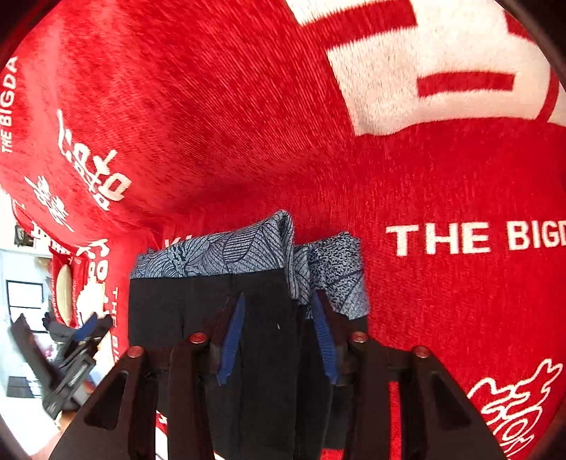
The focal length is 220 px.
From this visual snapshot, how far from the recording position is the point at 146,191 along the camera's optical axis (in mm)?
201

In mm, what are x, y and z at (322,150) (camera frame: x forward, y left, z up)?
(138, -32, 62)

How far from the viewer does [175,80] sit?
0.272 feet

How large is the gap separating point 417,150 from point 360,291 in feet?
0.366

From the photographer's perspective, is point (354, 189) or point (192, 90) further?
point (354, 189)

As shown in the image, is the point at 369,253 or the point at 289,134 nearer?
the point at 289,134

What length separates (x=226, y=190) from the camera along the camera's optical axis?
20.4 centimetres

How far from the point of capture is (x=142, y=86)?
83mm

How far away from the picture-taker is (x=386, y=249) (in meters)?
0.157

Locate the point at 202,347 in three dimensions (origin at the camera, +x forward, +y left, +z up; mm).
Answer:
(74, 28, -41)

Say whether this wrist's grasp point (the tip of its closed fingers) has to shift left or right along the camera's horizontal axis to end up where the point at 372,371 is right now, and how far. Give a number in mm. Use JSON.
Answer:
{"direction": "right", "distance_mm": 31}

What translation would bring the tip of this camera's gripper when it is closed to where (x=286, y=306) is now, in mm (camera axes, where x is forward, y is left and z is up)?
(6, -5, -5)

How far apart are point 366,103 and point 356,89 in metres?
0.011

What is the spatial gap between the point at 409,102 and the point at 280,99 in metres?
0.073

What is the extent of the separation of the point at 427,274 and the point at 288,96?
0.508ft

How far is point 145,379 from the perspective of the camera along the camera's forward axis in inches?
2.24

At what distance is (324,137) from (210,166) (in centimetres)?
9.1

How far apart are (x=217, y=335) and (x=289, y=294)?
64mm

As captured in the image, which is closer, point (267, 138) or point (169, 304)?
point (267, 138)

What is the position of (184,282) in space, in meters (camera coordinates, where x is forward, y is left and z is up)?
(0.185, 0.085, -0.038)

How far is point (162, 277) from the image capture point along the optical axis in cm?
20.1

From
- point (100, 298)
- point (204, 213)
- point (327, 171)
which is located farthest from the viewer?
point (100, 298)

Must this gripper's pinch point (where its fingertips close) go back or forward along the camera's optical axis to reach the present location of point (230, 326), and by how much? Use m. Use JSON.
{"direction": "back", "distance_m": 0.040}

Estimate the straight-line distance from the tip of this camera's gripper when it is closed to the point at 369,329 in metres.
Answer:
0.081

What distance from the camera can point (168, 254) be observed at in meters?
0.198

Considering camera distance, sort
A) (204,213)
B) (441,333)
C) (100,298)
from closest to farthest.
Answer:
(441,333), (204,213), (100,298)

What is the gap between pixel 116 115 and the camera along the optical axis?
0.341 feet
